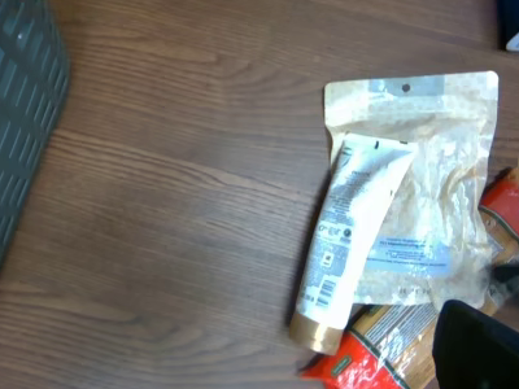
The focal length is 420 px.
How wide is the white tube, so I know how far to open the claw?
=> 5.2 cm
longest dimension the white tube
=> 21.2 cm
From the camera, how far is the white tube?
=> 40.7 cm
